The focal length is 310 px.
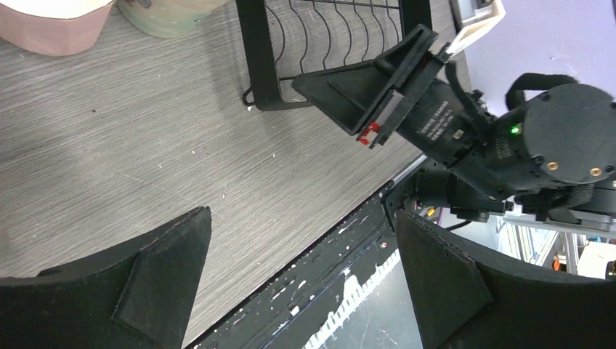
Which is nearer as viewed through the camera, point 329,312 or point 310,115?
point 310,115

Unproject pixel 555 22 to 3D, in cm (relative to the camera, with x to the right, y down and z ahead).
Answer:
(43.3, -26.8, 54.2)

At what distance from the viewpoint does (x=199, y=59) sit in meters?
0.318

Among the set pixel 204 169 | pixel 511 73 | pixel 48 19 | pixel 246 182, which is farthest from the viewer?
pixel 511 73

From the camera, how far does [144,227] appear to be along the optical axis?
29.1cm

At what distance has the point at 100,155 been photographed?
26.9cm

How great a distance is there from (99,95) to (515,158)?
12.64 inches

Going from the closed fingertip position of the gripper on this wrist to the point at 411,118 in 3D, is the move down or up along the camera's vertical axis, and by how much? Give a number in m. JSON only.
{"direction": "up", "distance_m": 0.064}

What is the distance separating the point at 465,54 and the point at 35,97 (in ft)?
2.302

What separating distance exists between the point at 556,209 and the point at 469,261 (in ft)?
0.698

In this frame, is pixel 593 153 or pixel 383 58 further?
pixel 383 58

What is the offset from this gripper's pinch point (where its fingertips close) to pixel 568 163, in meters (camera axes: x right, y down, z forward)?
(0.145, -0.025, 0.020)

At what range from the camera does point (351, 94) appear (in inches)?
10.53

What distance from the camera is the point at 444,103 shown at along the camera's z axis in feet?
0.796

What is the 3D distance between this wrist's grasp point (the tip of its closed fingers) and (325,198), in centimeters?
27.8

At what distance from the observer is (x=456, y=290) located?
0.089m

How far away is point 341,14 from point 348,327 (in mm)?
445

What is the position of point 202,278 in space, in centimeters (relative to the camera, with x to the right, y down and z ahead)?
(-11.0, 10.6, 32.6)

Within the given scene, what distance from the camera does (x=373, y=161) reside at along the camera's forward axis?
1.582ft

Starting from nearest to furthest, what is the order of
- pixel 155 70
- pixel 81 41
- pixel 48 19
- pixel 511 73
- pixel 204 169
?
pixel 48 19 → pixel 81 41 → pixel 155 70 → pixel 204 169 → pixel 511 73

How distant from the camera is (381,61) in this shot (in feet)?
0.820

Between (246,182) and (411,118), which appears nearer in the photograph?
(411,118)

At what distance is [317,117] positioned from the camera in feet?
1.355

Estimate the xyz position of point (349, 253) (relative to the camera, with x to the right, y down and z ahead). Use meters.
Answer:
(0.061, 0.111, 0.455)

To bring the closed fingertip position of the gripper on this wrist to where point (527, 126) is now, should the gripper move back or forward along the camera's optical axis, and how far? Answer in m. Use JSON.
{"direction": "forward", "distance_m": 0.025}

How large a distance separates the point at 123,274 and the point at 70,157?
0.235 m

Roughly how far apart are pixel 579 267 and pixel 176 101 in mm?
1496
